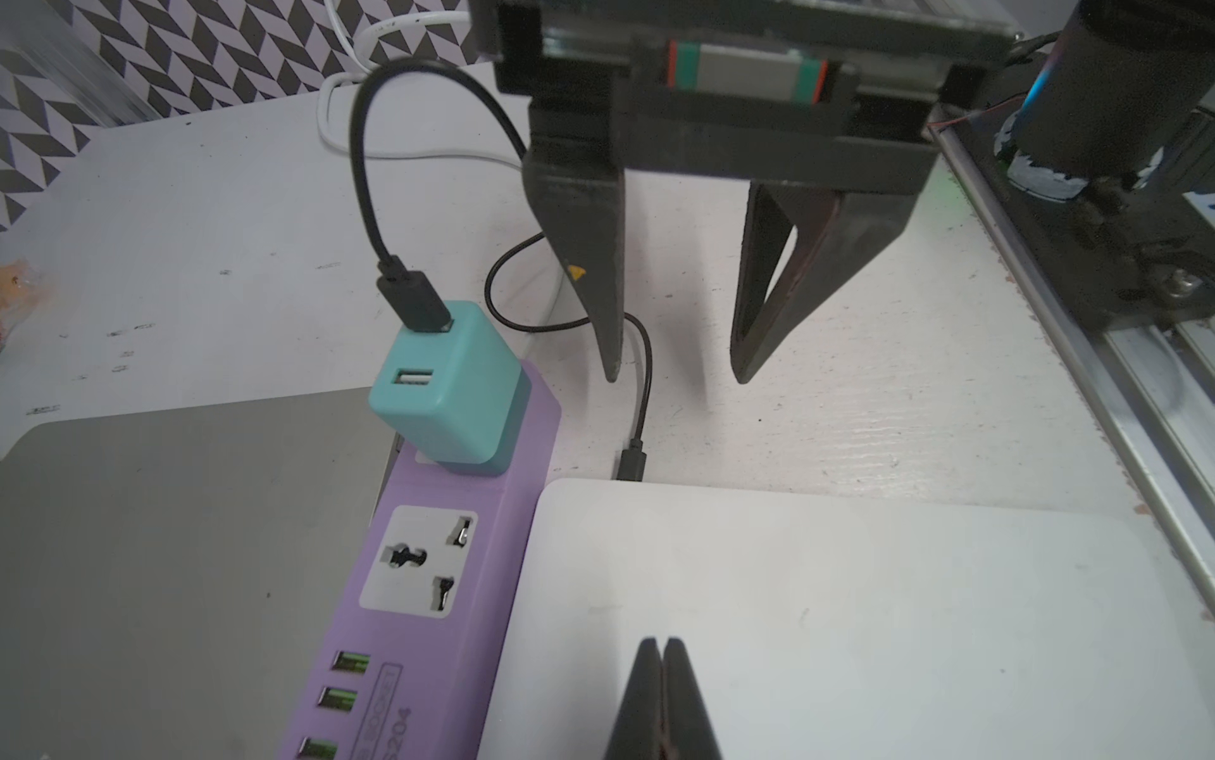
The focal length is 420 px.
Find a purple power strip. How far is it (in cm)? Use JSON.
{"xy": [424, 684], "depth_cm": 12.2}
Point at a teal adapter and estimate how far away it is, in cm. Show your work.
Location: (453, 386)
Opposite edges: (389, 350), (522, 416)
Span in the image = sqrt((522 - 389)^2 + (416 - 350)^2) = 148 px
Actual span: about 4.8 cm
Distance = focal length * actual span / span in the image = 420 * 4.8 / 148 = 13.6 cm
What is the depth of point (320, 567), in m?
0.168
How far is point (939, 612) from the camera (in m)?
0.130
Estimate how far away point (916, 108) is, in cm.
8.4
